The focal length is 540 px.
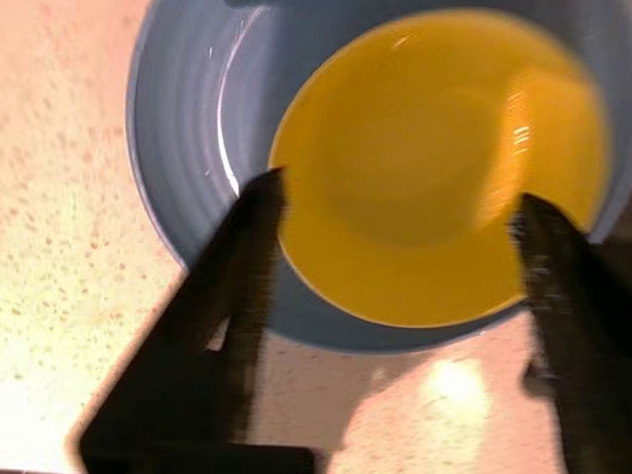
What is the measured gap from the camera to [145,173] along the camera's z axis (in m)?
0.22

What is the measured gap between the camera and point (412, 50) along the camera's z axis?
19.7cm

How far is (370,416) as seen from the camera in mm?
318

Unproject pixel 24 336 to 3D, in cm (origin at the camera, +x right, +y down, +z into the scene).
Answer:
(-14.4, 4.9, 27.6)

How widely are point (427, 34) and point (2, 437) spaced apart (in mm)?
304

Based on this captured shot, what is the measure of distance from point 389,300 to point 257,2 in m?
0.12

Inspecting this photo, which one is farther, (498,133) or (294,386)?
(294,386)

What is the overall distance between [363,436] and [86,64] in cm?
24.8

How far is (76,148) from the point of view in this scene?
23.0 cm

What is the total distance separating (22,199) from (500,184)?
0.676 feet

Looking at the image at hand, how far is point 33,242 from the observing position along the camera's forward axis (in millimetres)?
251

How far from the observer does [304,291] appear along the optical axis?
0.24 meters

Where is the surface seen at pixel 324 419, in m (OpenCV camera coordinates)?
(0.006, 0.106, 0.316)

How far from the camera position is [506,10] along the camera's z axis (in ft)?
0.67

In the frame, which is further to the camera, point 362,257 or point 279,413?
point 279,413

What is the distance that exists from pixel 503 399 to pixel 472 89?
0.652 feet

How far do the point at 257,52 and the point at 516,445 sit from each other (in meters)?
0.28

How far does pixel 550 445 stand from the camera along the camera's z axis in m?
0.34

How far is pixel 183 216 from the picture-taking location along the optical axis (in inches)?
9.12

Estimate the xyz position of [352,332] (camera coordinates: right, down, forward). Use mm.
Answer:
(17, 43, 243)

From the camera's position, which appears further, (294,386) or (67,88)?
(294,386)
